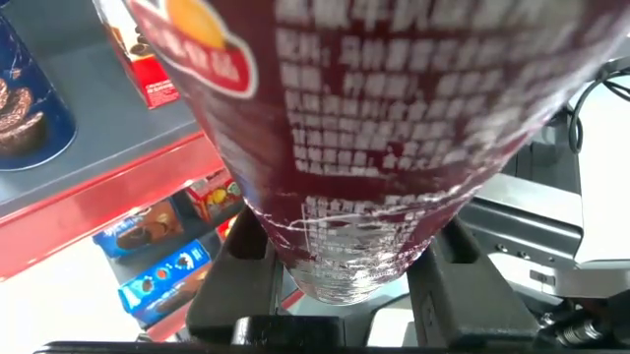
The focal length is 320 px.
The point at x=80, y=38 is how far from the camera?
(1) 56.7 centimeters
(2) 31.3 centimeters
(2) 31.3 centimeters
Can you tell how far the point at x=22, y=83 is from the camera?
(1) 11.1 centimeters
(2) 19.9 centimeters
(2) 19.9 centimeters
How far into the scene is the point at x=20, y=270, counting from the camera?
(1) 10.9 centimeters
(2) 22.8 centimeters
(2) 22.8 centimeters
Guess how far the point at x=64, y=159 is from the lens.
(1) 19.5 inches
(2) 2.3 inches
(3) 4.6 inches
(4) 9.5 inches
(4) 9.5 inches
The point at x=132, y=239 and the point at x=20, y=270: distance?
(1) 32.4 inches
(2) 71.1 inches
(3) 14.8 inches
(3) 14.8 inches
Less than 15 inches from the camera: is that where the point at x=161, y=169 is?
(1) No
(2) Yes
(2) Yes
